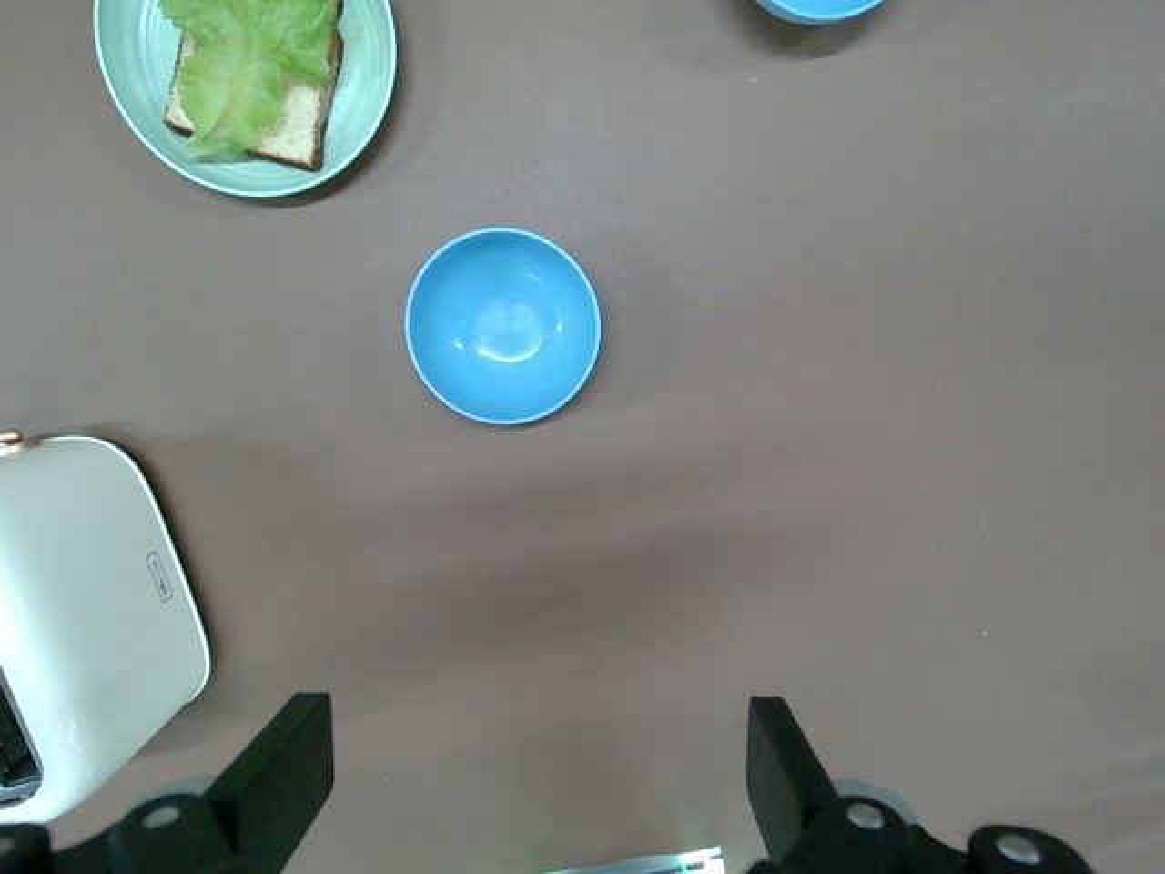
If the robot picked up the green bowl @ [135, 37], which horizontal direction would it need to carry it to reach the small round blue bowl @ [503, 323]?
right

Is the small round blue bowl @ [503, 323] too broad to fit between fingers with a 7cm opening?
yep

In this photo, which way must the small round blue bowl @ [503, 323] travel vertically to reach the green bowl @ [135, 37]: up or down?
up

